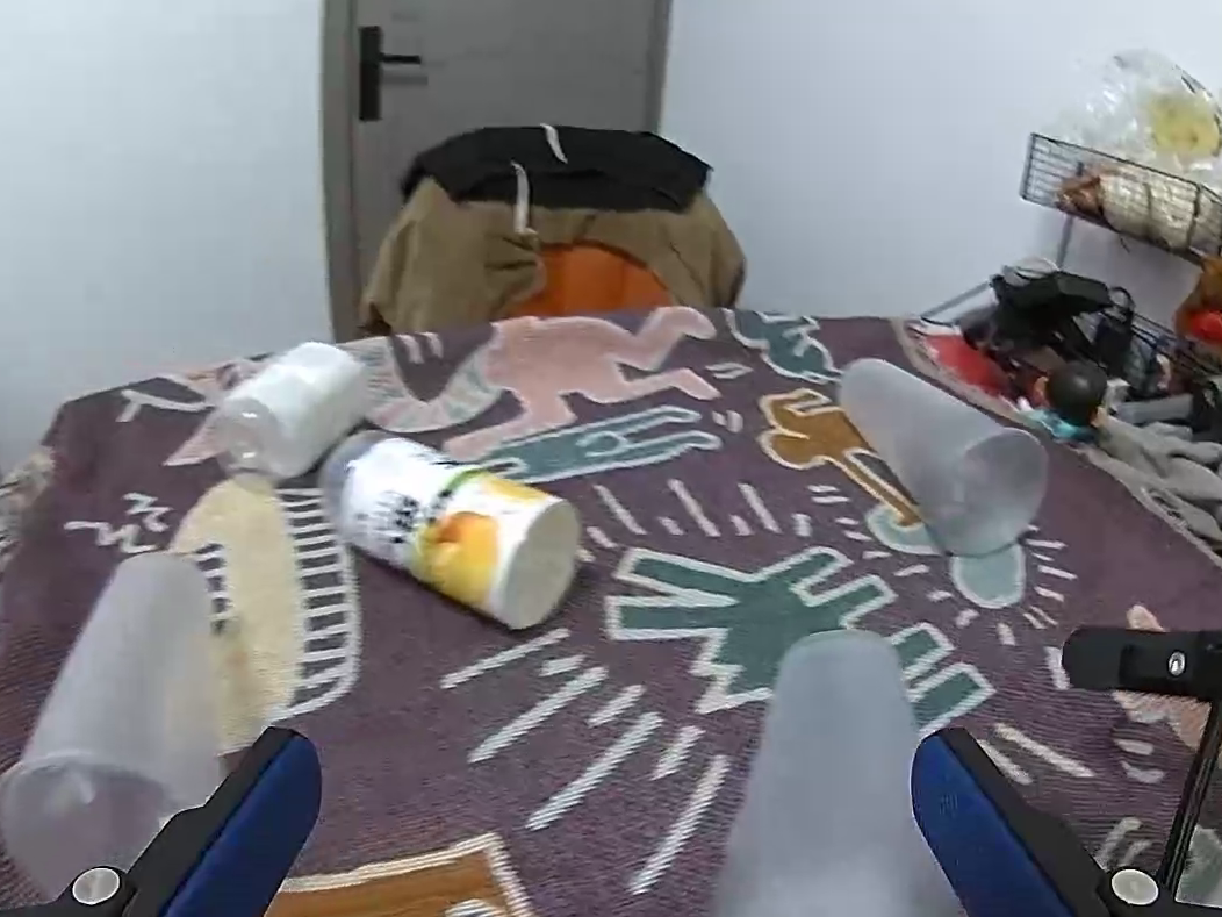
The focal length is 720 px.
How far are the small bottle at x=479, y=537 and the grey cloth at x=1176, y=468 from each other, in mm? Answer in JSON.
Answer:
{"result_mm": 570}
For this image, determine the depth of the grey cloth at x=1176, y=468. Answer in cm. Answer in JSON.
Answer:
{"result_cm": 47.3}
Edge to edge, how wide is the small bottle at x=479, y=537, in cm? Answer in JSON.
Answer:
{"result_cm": 5.9}
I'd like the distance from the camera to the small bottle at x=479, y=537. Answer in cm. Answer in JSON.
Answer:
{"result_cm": 30.6}
